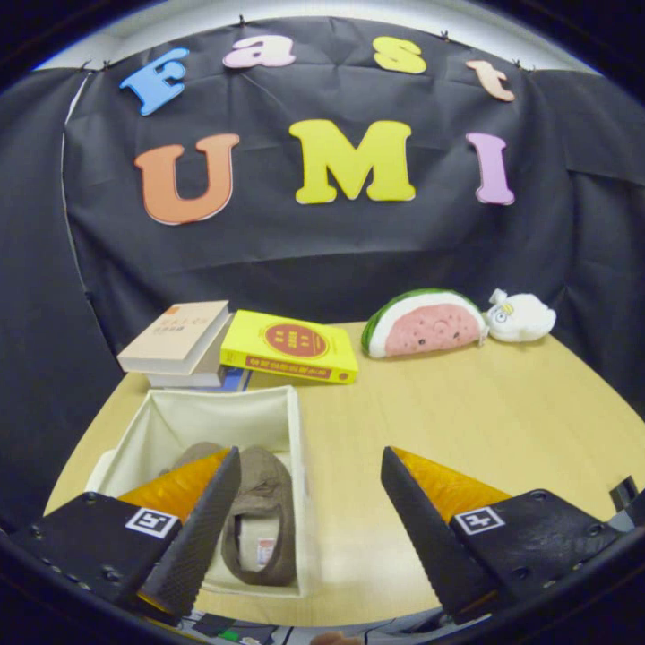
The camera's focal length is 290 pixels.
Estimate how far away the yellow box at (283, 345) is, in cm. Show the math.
Real span ≈ 26.0 cm
Edge pixels: (226, 335), (356, 359)
Apparent span = √((356 − 226)² + (359 − 335)²) = 132 px
Depth = focal length × real span / apparent span = 290 × 26.0 / 132 = 57.1 cm
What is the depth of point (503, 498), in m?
0.07
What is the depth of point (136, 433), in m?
0.25
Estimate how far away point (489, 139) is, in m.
0.64
